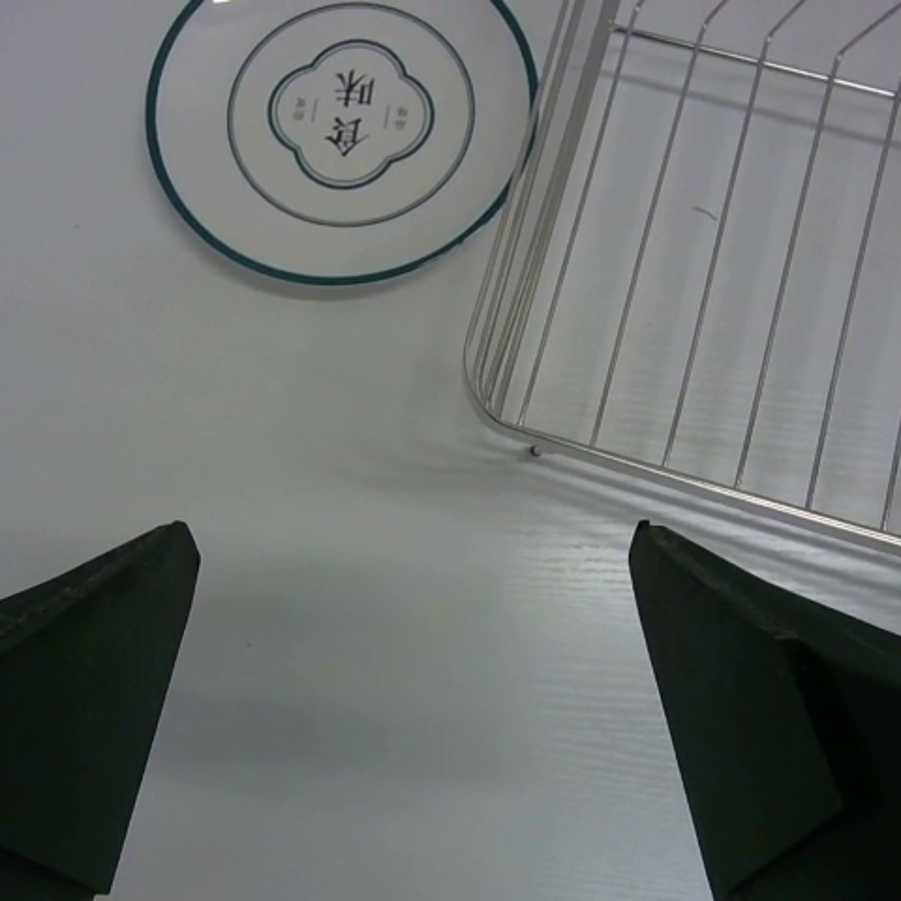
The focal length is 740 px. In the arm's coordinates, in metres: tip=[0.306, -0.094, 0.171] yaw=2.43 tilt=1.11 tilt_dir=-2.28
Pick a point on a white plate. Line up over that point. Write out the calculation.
White plate: at (340, 136)
Where the gripper would land: (426, 587)
Offset right in the picture ≈ -0.039 m
Offset up in the picture ≈ 0.209 m
Picture right, in the arm's axes = (cos(yaw), sin(yaw)) = (cos(2.43), sin(2.43)) = (-0.757, 0.653)
Picture up, in the arm's axes = (-sin(yaw), cos(yaw)) = (-0.653, -0.757)
Move = offset right × picture right + offset up × picture up = -0.039 × (-0.757, 0.653) + 0.209 × (-0.653, -0.757) = (-0.107, -0.184) m
Goal = tip + move = (0.306, -0.094) + (-0.107, -0.184) = (0.199, -0.278) m
Distance to move = √((-0.107)² + (-0.184)²) = 0.213 m
Lined up before the move (within 0.02 m)? 0.213 ≥ 0.02, so no
